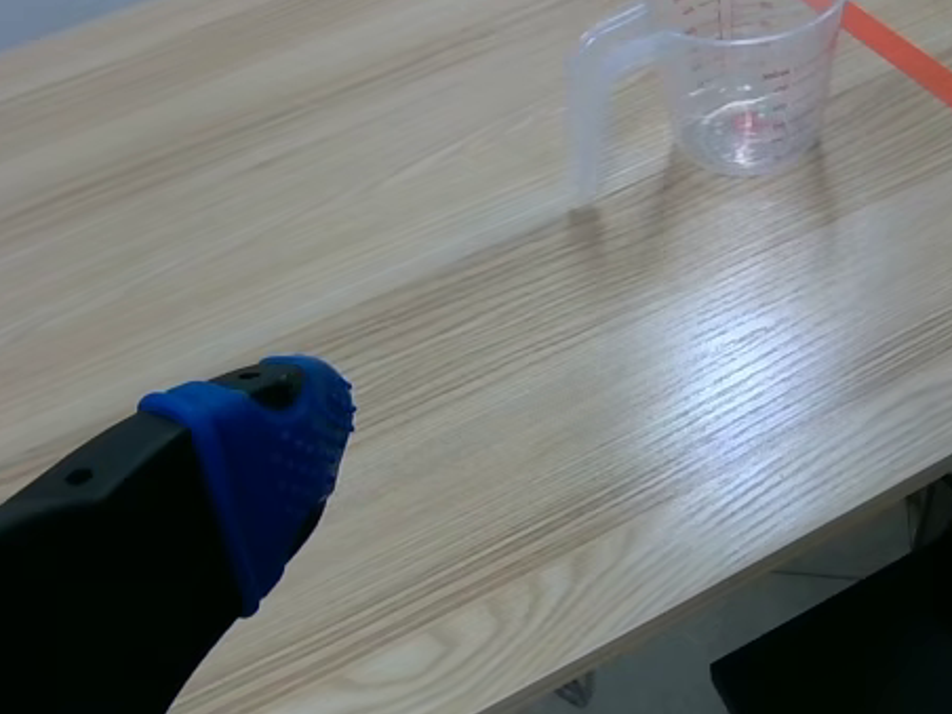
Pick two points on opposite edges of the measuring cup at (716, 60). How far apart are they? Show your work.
Actual size: about 11.3 cm
Edge pixels: (572, 75), (832, 49)
Size in the image = sqrt((832 - 572)^2 + (75 - 49)^2) = 261 px
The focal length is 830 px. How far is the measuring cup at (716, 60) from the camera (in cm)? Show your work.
Distance = focal length * actual size / size in the image = 830 * 11.3 / 261 = 35.9 cm
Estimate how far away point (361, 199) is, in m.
0.438
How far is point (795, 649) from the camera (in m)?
0.518
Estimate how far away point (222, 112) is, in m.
0.506
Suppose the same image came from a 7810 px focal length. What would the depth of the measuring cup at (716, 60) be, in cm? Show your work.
Distance = focal length * actual size / size in the image = 7810 * 11.3 / 261 = 338.1 cm
